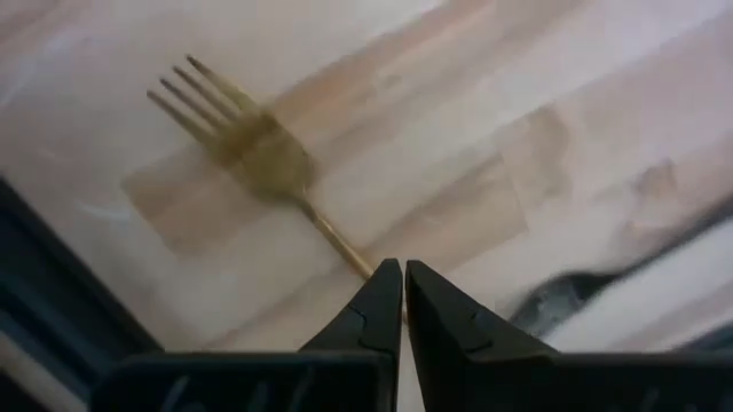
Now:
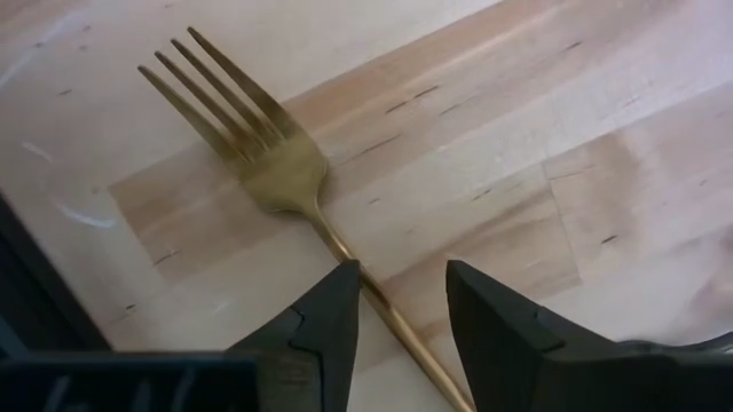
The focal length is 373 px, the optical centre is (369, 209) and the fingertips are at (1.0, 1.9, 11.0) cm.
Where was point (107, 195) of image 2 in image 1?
[119, 191]
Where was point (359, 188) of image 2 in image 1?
[337, 168]
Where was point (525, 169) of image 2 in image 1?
[478, 140]
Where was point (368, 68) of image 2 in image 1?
[338, 65]
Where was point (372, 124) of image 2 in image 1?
[346, 112]
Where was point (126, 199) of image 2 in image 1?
[137, 193]
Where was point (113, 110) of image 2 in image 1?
[112, 117]
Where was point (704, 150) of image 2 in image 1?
[618, 115]
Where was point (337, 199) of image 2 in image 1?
[318, 180]
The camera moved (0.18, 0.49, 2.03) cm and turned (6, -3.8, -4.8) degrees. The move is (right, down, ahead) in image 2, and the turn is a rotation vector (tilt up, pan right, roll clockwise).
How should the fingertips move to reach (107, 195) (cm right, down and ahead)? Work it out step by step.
Match in image 1: (119, 191)
Lens distortion: small
Corrected for the turn = (119, 191) rotated by (-6, 3.8, 4.8) degrees = (155, 211)
Disparity in x = 155 - 107 = 48 px
Pixels from centre = 155 - 369 = -214 px
Depth = (focal length × move right - pixels from centre × move ahead) / disparity = (373 × 0.18 - (-214) × 2.03) / 48 = (67.14 - (-434.42)) / 48 = 501.56 / 48 = 10.4 cm
Right of the camera = (x - centre x) × depth / focal length = (107 - 369) × 10.4 / 373 = -7.3 cm
Down from the camera = (y - centre y) × depth / focal length = (195 - 209) × 10.4 / 373 = -0.4 cm
From the fingertips = (right, down, depth) - fingertips = (-7.3, -0.4, 10.4) - (1.0, 1.9, 11.0) = (-8.3, -2.3, -0.6) cm
Is that point where the fingertips would close? no
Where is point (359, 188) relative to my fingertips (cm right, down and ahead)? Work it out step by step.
Match in image 1: (337, 168)
Lens distortion: small
Corrected for the turn = (337, 168) rotated by (-6, 3.8, 4.8) degrees = (364, 206)
Disparity in y = 206 - 188 = 18 px
Pixels from centre = 206 - 209 = -3 px
Depth = (focal length × move down - pixels from centre × move ahead) / disparity = (373 × 0.49 - (-3) × 2.03) / 18 = (182.77 - (-6.09)) / 18 = 188.86 / 18 = 10.5 cm
Right of the camera = (x - centre x) × depth / focal length = (359 - 369) × 10.5 / 373 = -0.3 cm
Down from the camera = (y - centre y) × depth / focal length = (188 - 209) × 10.5 / 373 = -0.6 cm
From the fingertips = (right, down, depth) - fingertips = (-0.3, -0.6, 10.5) - (1.0, 1.9, 11.0) = (-1.3, -2.5, -0.5) cm
Is that point where the fingertips would close? no
